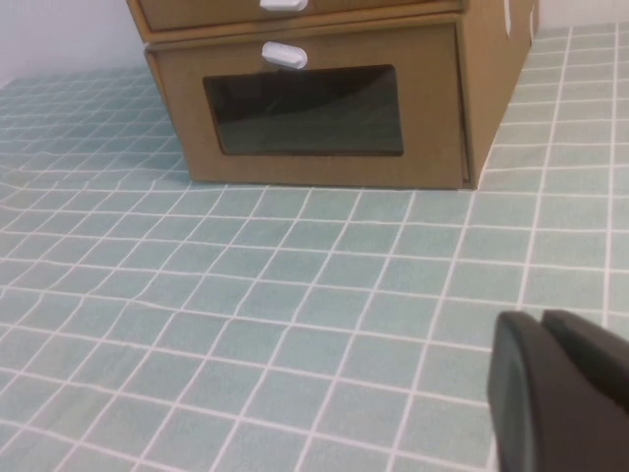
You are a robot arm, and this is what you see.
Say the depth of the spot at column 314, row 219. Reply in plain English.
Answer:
Measured from the camera, the spot at column 314, row 219 is 50.5 cm away.
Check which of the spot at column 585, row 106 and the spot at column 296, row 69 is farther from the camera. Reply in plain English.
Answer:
Comparing the spot at column 585, row 106 with the spot at column 296, row 69, the object at greater depth is the spot at column 585, row 106.
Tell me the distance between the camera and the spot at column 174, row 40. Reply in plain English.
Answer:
From the lens, the spot at column 174, row 40 is about 50.2 cm away.
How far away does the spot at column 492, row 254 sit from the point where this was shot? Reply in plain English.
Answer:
From the look of it, the spot at column 492, row 254 is 41.5 cm from the camera.
